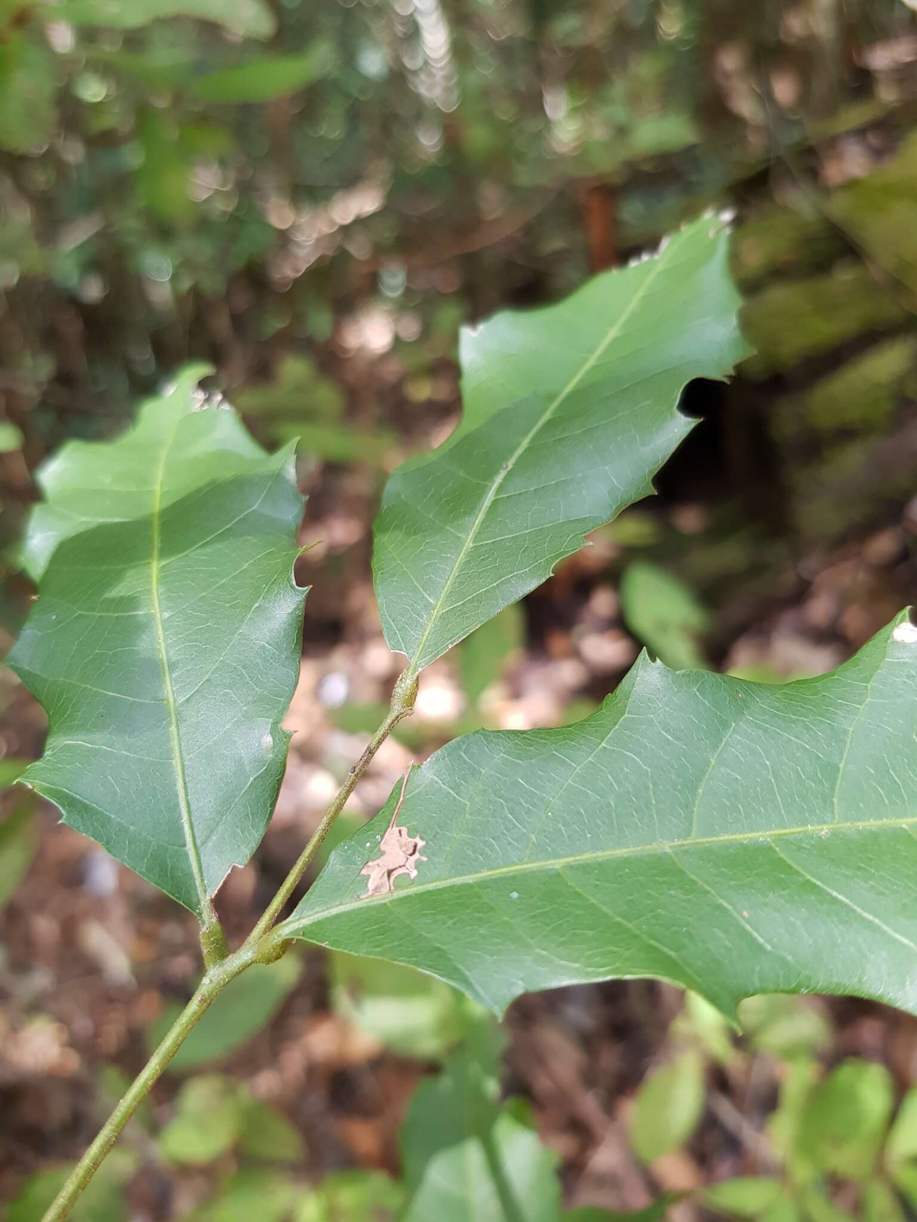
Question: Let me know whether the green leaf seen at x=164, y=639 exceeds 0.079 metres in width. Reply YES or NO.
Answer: NO

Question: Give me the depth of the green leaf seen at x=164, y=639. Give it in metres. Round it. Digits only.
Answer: 0.15

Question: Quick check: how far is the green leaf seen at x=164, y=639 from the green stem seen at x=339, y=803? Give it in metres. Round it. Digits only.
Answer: 0.04

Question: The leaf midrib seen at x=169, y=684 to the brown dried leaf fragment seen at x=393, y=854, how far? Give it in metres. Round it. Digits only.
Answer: 0.05

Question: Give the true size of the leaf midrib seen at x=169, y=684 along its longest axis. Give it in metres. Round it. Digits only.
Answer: 0.07

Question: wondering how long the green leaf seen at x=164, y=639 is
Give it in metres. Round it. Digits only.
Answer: 0.08

